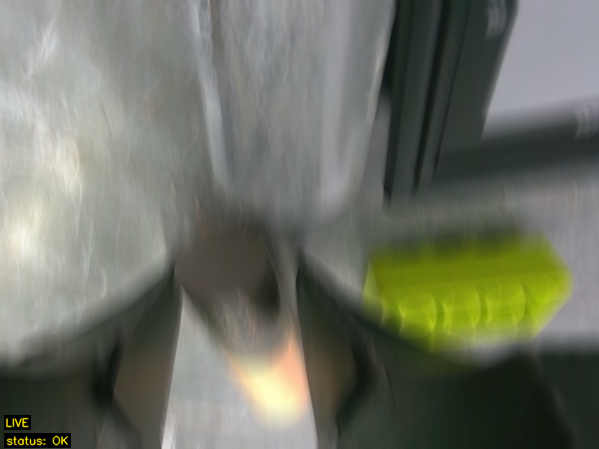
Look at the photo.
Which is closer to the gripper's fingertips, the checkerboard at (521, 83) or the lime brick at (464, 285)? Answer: The lime brick.
